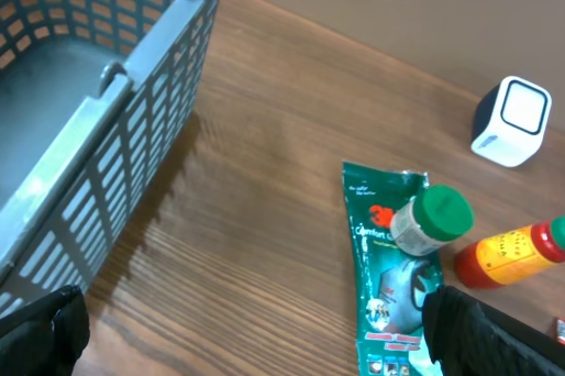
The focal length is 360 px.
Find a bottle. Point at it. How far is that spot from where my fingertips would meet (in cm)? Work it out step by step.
Where the fingertips would meet: at (257, 305), depth: about 9.5 cm
Bottle: at (507, 256), depth: about 41.2 cm
Forward = object depth - fingertip depth = 41.2 - 9.5 = 31.7 cm
Right of the fingertips: about 28.8 cm
Down from the fingertips: about 5.7 cm
Total distance = sqrt(forward^2 + right^2 + down^2) = sqrt(31.7^2 + 28.8^2 + 5.7^2) = 43.2 cm
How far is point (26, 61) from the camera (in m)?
0.469
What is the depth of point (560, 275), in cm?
52.2
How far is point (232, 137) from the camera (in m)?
0.520
